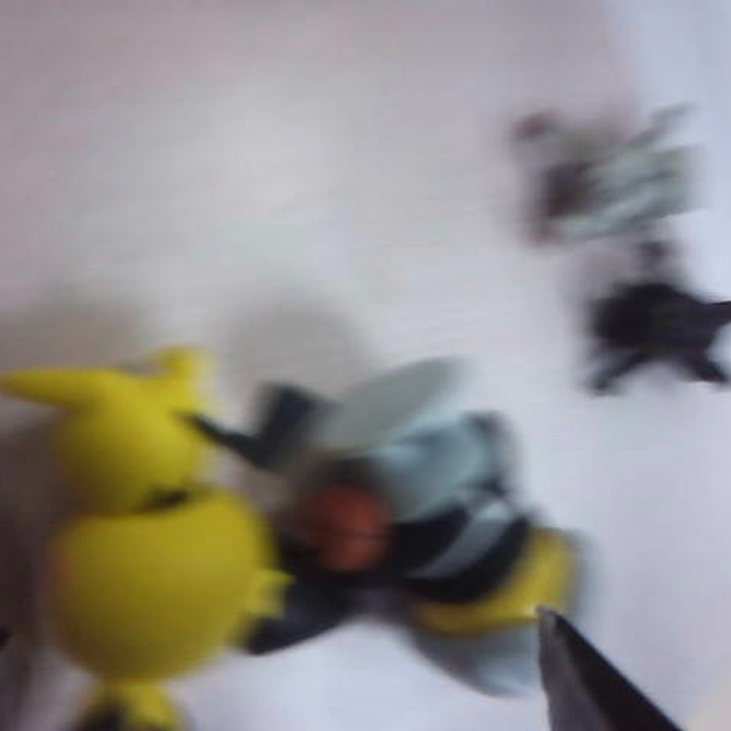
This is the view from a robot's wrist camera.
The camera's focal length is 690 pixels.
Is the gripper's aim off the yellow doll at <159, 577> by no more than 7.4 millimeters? no
